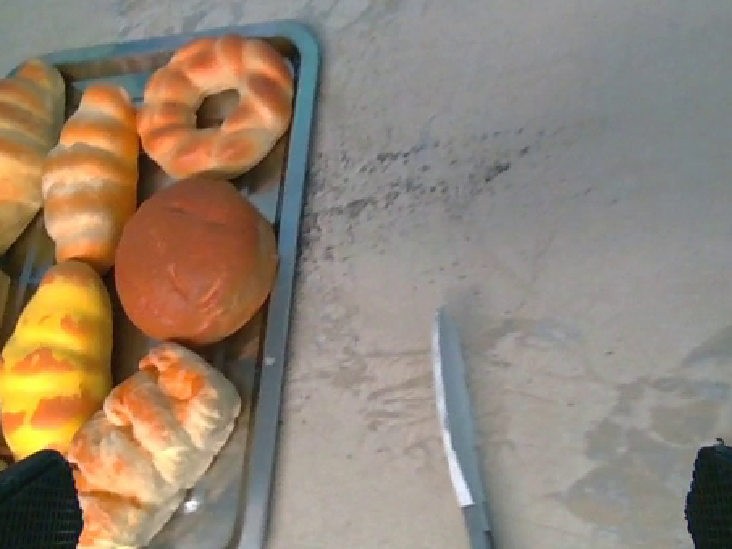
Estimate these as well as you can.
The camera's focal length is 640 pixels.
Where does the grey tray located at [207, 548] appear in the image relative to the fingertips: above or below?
Below.
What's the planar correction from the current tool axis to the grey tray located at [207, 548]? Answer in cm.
Left by 8.8 cm, down by 20.5 cm.
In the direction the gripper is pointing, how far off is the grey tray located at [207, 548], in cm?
Roughly 14.8 cm.
